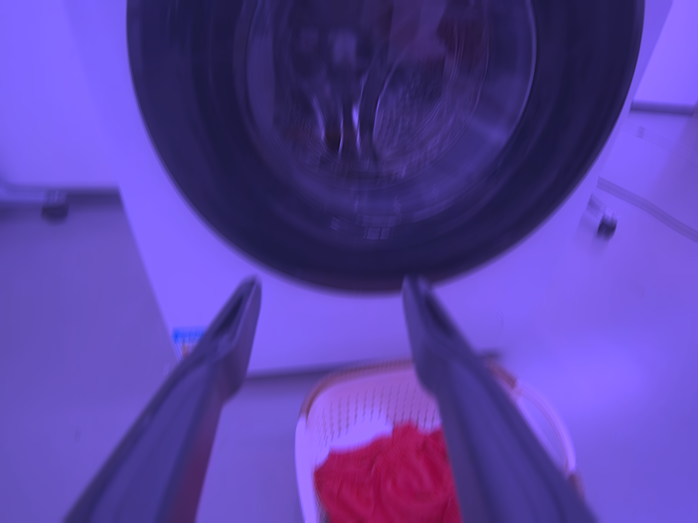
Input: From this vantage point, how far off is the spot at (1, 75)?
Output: ~86.6 cm
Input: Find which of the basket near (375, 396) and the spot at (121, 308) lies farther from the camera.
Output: the spot at (121, 308)
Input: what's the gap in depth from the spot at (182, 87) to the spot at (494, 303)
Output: ~26.5 cm
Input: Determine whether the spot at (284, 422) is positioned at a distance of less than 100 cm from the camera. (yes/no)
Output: yes
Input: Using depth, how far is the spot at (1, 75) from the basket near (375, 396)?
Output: ~125.3 cm
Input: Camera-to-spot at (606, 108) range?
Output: ~39.2 cm
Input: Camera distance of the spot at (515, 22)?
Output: ~36.3 cm
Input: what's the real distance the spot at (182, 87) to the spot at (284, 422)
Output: ~48.9 cm
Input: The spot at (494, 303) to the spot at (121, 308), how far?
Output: ~74.8 cm
